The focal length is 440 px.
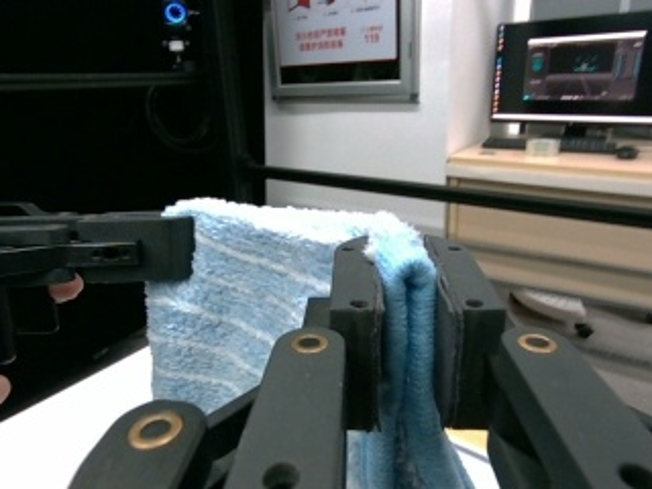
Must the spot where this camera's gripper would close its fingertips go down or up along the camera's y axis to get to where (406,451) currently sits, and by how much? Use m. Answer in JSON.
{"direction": "down", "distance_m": 0.036}

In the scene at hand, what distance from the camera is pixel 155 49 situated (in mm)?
1464

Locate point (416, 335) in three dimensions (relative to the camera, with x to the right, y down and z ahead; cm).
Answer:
(1.9, 1.9, 9.1)

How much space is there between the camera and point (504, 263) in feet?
4.84

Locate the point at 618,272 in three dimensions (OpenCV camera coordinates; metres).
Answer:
(0.877, 0.083, 1.257)

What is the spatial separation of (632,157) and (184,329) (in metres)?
1.51

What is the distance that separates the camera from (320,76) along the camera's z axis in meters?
1.63

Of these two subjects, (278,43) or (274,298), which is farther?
(278,43)

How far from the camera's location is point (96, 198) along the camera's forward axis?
142.8cm

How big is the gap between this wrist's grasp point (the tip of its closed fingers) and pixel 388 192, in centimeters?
118.0

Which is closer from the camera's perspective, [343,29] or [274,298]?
[274,298]

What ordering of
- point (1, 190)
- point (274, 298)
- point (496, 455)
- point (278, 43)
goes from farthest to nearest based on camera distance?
point (278, 43), point (1, 190), point (274, 298), point (496, 455)

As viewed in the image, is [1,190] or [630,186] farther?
[1,190]

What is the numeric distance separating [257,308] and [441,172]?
54.67 inches

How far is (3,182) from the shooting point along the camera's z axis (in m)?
1.23

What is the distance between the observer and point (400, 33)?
1.39 m

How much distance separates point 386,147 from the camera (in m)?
1.55

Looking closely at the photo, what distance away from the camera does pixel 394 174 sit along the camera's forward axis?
156.5cm

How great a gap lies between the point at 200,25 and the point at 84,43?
0.37m

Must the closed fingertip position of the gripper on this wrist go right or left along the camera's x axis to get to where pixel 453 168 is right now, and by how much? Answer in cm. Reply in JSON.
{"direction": "right", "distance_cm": 40.3}

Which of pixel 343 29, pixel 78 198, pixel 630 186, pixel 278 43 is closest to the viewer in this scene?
pixel 630 186

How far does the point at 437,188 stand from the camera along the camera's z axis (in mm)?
1174

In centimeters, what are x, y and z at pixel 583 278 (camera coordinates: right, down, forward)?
(81.0, 10.6, 132.7)

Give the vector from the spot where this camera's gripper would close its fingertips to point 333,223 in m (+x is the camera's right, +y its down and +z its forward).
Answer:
(-0.015, -0.013, 0.022)

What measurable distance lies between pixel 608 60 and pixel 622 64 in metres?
0.05

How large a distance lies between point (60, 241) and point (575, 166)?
1376mm

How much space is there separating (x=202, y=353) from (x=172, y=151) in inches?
60.99
